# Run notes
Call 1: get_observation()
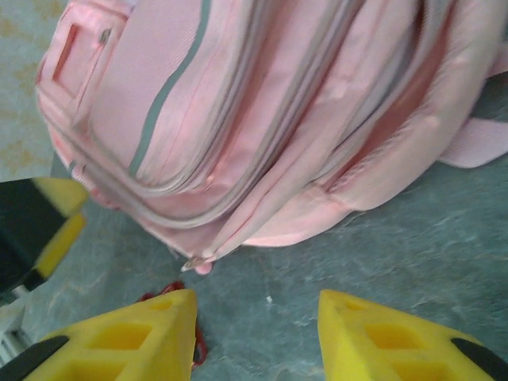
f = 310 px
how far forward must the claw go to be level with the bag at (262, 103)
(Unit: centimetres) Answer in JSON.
{"value_cm": 10.3}
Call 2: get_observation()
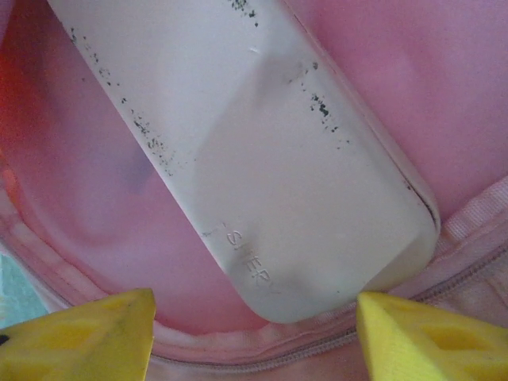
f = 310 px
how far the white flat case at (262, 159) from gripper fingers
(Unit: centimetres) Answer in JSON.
{"value_cm": 4.4}
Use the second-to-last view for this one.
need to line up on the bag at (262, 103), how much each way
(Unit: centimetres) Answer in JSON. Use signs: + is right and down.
{"right_cm": 0.2, "down_cm": -4.0}
